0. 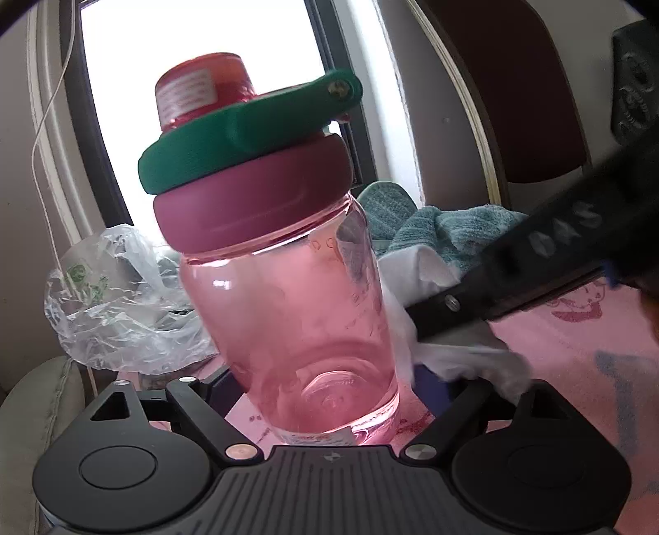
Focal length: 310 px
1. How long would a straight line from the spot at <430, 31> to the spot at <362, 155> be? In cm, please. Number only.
27.5
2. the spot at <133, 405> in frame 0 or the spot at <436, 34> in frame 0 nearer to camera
spot at <133, 405> in frame 0
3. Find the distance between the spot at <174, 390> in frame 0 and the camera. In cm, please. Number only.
8.6
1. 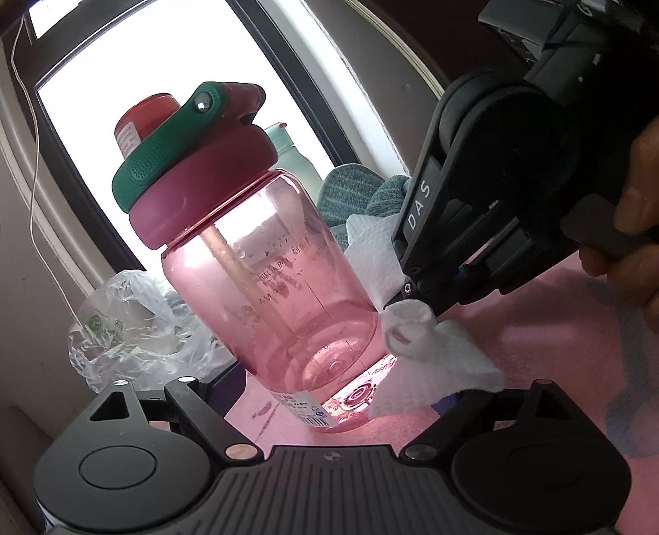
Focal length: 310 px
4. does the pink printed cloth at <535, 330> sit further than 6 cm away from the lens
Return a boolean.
True
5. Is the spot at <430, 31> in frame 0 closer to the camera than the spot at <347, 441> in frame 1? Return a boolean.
False
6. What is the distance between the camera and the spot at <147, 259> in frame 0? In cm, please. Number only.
29.2
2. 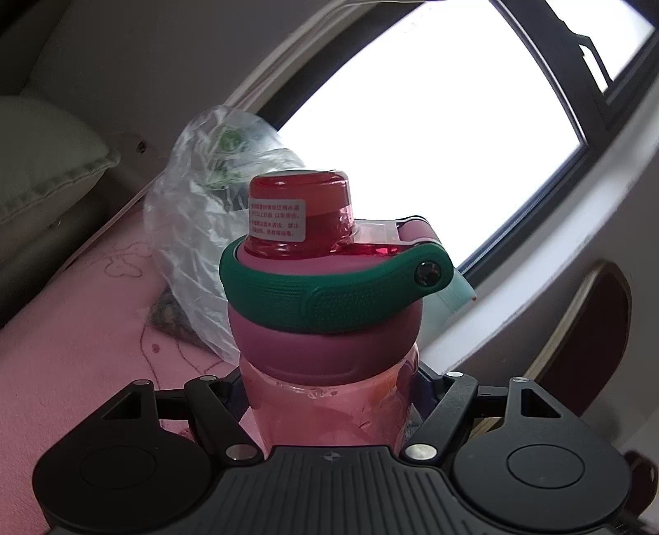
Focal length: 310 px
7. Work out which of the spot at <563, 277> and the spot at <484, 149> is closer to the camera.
spot at <563, 277>
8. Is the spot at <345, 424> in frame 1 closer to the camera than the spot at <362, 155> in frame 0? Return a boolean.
True
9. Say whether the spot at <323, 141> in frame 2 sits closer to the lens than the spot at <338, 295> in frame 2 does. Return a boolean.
False
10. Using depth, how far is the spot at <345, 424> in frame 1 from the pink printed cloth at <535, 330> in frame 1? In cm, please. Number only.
12.2
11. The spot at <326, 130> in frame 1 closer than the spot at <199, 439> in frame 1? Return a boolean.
False
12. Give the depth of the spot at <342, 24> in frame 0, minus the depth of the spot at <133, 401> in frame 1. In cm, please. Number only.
37.0
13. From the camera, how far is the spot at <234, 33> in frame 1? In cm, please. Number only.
48.2
